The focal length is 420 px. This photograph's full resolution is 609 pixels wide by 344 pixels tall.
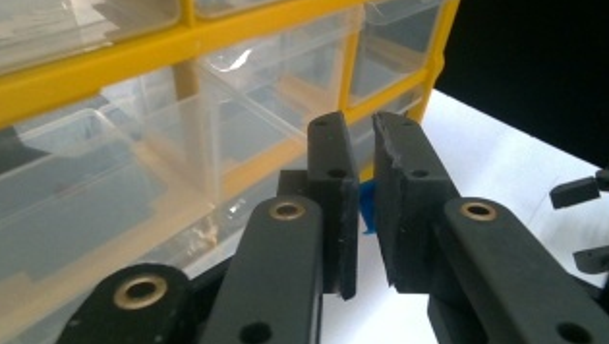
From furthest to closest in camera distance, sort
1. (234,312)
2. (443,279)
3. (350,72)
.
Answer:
(350,72) > (443,279) > (234,312)

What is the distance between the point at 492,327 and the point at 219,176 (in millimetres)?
189

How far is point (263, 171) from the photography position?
261mm

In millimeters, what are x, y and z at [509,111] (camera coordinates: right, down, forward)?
(516, -154, 1029)

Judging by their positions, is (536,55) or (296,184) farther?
(536,55)

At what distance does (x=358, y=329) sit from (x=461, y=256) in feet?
0.869

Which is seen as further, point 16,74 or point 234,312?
point 16,74

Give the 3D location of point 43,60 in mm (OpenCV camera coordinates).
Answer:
(-87, -37, 146)

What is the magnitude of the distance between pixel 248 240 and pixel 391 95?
301mm

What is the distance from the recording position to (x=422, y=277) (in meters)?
0.091

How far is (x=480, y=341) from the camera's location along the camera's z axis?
2.84 inches

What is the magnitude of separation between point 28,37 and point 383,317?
0.282 meters

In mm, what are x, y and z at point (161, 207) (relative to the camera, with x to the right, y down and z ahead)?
(-71, 18, 212)

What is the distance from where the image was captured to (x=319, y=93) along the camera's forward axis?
10.99 inches

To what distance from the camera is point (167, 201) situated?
0.700ft

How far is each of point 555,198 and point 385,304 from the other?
19.7 cm

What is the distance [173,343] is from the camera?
0.191 feet

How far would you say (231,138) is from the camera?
0.227 m

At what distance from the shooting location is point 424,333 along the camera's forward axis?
314 millimetres

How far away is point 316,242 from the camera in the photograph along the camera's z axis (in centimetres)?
7.1

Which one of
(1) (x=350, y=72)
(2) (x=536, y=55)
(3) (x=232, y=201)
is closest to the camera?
(3) (x=232, y=201)

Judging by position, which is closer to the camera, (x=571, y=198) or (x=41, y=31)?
(x=41, y=31)

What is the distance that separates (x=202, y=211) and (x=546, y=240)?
1.124 feet
